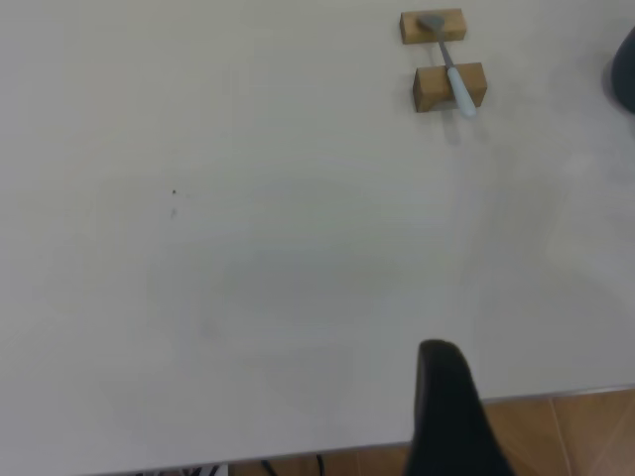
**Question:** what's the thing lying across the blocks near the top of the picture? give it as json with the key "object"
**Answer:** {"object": "small utensil with a grey head and a pale handle"}

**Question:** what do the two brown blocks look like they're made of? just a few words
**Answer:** wood, by the look of it

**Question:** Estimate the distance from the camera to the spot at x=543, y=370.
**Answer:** 44 centimetres

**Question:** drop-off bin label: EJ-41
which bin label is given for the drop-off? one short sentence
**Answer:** the drop-off bin label is EJ-41.

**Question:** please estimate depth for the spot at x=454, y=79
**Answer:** 51 centimetres

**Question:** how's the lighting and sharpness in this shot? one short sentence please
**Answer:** the lighting is fairly dim but even, and the picture is a little soft.

